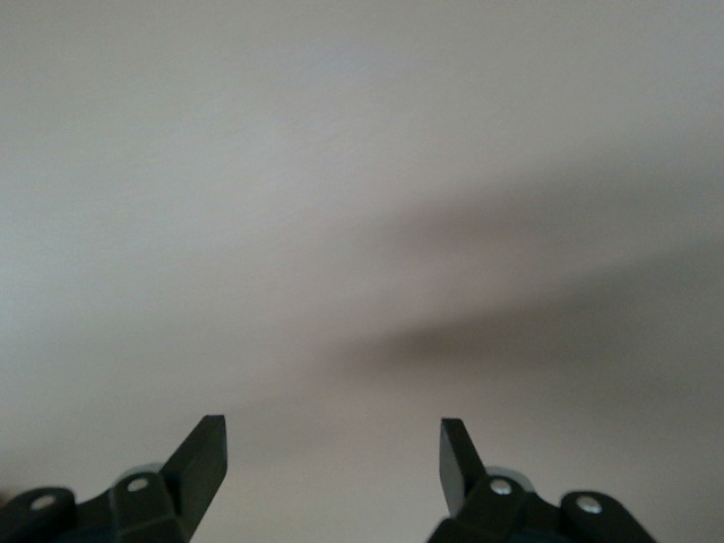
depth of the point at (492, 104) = 22.5 cm
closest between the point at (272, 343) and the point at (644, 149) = the point at (644, 149)
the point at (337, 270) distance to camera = 25.4 cm
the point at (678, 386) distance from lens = 24.8 cm
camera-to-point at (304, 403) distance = 27.5 cm
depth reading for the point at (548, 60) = 21.8 cm
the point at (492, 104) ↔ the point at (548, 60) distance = 3.3 cm
